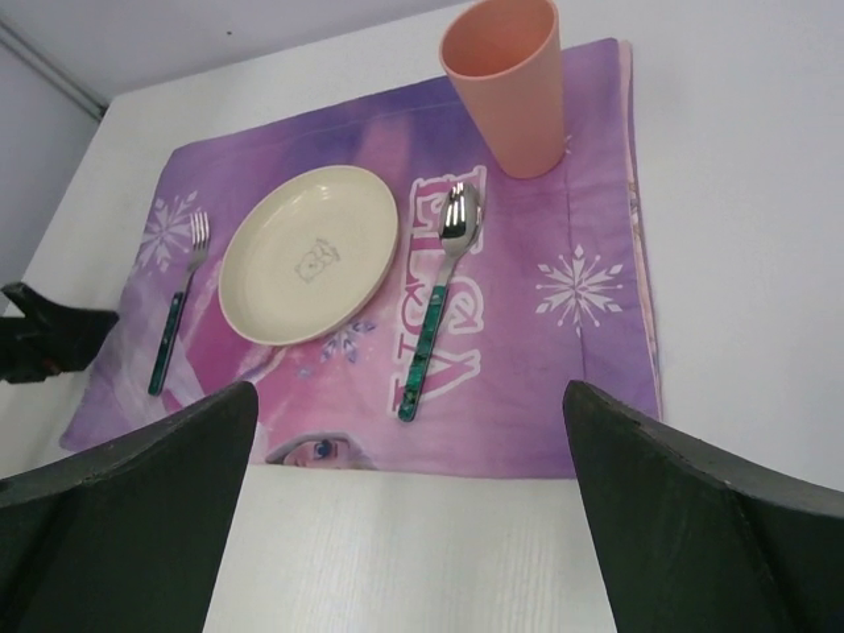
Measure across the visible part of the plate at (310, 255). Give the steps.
Actual size ≈ 19.9 cm
Edge pixels: (235, 330), (383, 182)
Size in the image = √((383 − 235)² + (330 − 182)²) = 209 px
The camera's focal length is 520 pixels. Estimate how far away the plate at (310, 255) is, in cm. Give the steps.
Depth = focal length × actual size ÷ size in the image = 520 × 19.9 ÷ 209 = 49.5 cm
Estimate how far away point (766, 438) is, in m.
0.310
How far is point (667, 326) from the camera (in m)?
0.360
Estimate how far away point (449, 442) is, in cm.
38.4
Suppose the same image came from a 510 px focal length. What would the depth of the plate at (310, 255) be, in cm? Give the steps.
Depth = focal length × actual size ÷ size in the image = 510 × 19.9 ÷ 209 = 48.6 cm
